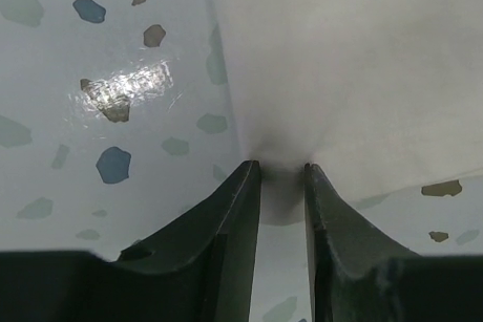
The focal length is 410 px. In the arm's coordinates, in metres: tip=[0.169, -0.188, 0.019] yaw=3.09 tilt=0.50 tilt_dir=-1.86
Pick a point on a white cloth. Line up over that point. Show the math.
White cloth: at (424, 4)
Spot straight below the gripper: (279, 160)
Gap right in the picture ≈ 0.050 m
Gap up in the picture ≈ 0.058 m
Picture right, in the arm's axes = (cos(yaw), sin(yaw)) = (cos(3.09), sin(3.09)) = (-0.999, 0.052)
Picture up, in the arm's axes = (-sin(yaw), cos(yaw)) = (-0.052, -0.999)
Move = gap right × picture right + gap up × picture up = 0.050 × (-0.999, 0.052) + 0.058 × (-0.052, -0.999) = (-0.053, -0.055) m
Target = tip + move = (0.169, -0.188) + (-0.053, -0.055) = (0.116, -0.243) m
Length of the move = √((-0.053)² + (-0.055)²) = 0.076 m
Already lined up (within 0.02 m)? 0.076 ≥ 0.02, so no
